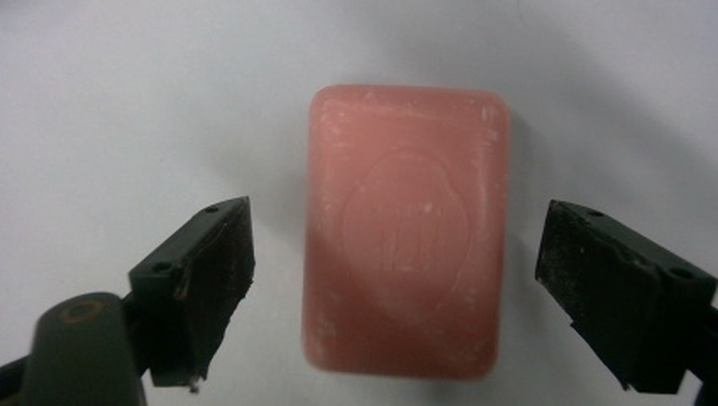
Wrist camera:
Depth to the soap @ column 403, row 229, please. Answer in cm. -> Approximately 9.1 centimeters
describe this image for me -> A pinkish rectangular bar of soap with an oval imprint lies on a white surface between two black gripper fingers.
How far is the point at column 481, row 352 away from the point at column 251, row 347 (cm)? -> Approximately 7.8 centimeters
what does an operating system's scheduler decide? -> which process or thread runs next
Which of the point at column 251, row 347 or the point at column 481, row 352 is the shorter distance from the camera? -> The point at column 481, row 352
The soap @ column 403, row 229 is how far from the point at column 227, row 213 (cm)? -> Approximately 4.2 centimeters
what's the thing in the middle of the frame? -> a pinkish bar of soap
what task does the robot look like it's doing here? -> lining up to grasp an object
